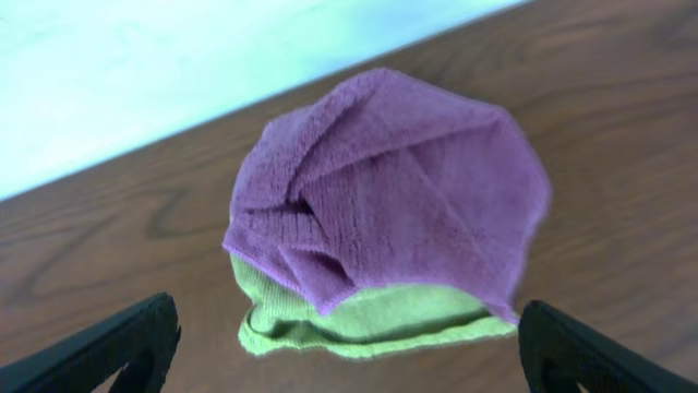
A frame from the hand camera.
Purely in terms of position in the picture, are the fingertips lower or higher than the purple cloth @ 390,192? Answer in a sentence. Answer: The fingertips are lower in the picture.
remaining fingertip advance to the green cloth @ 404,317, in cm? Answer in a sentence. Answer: Projected onto the approach axis, the distance from the fingertips to the green cloth @ 404,317 comes to 9.7 cm.
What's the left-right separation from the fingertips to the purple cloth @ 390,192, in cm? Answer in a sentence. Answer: Lining my fingers up with the purple cloth @ 390,192 takes a sideways move of 2.5 cm to the right.
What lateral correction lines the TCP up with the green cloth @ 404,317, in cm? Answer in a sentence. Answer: To line the gripper up with the green cloth @ 404,317, it needs to move 3.6 cm to the right.
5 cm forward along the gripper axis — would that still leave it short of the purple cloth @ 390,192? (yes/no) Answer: yes
